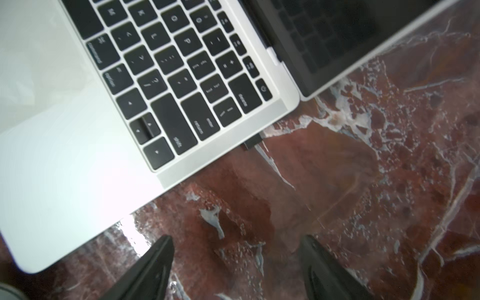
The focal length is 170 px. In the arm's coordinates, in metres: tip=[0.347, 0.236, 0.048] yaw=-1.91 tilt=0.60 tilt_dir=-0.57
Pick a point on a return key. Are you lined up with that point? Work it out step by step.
Return key: pixel (203, 124)
Spot straight below the gripper: (230, 224)
Offset right in the image ≈ -0.022 m
Offset up in the image ≈ 0.069 m
Image right, in the arm's axes = (cos(yaw), sin(yaw)) = (cos(-1.91), sin(-1.91)) = (-0.333, -0.943)
Image up, in the arm's axes = (-sin(yaw), cos(yaw)) = (0.943, -0.333)
Move = offset right · image right + offset up · image up = -0.022 · (-0.333, -0.943) + 0.069 · (0.943, -0.333) = (0.072, -0.002) m
Target = tip + move = (0.347, 0.236) + (0.072, -0.002) = (0.419, 0.234) m
Distance to move = √(0.072² + (-0.002)²) = 0.072 m
Lined up (within 0.02 m)? 0.072 ≥ 0.02, so no
